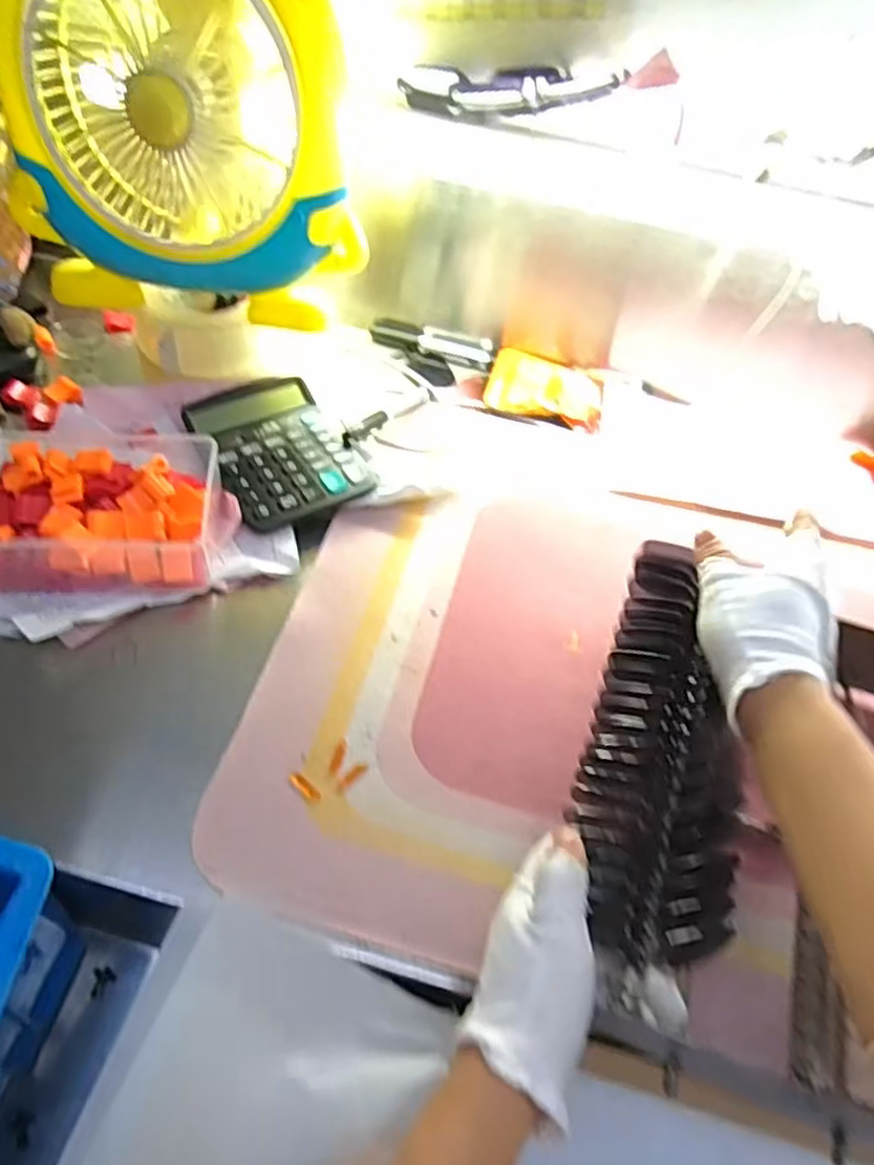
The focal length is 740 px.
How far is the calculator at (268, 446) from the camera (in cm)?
63.2
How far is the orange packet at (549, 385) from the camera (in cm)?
74.0
